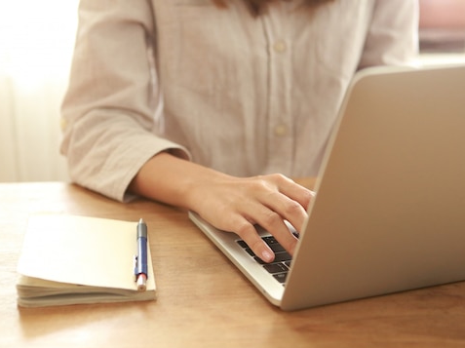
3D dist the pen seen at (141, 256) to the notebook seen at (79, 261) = 63 millimetres
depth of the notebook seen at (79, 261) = 1070 millimetres
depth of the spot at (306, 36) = 1545 millimetres
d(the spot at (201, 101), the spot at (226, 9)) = 139 millimetres
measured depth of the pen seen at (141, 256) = 1080 millimetres
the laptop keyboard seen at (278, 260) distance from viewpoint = 1090 millimetres
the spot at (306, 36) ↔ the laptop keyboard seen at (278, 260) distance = 551 millimetres
